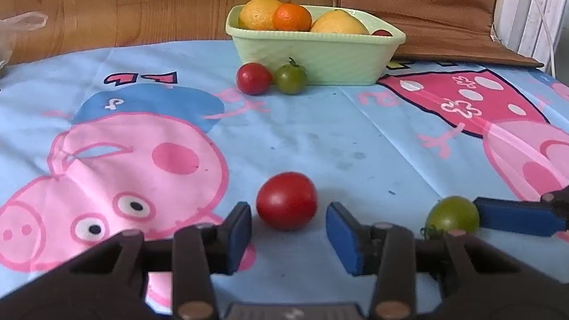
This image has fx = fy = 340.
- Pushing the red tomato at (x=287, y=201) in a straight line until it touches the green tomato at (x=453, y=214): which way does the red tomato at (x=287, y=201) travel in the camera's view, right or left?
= right
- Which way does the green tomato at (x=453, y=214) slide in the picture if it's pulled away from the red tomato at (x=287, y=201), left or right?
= right
